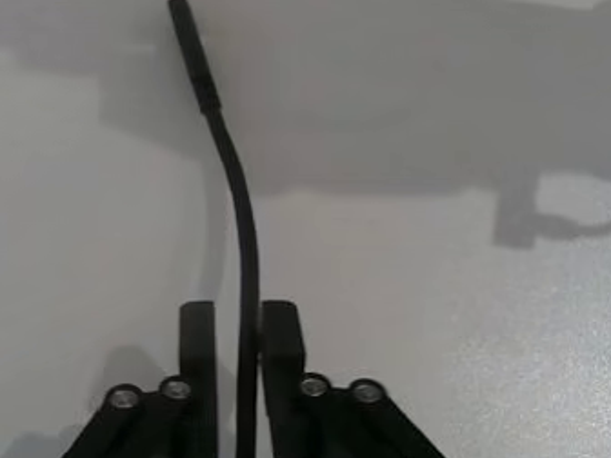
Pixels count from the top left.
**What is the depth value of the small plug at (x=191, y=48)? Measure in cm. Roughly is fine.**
about 20 cm

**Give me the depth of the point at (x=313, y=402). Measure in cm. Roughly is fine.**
about 15 cm

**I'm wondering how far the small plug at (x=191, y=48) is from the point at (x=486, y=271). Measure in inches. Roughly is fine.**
about 4 in

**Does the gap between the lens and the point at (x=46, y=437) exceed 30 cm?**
nope

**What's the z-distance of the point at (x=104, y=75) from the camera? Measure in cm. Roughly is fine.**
about 20 cm

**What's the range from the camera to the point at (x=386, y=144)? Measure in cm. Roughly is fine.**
about 21 cm

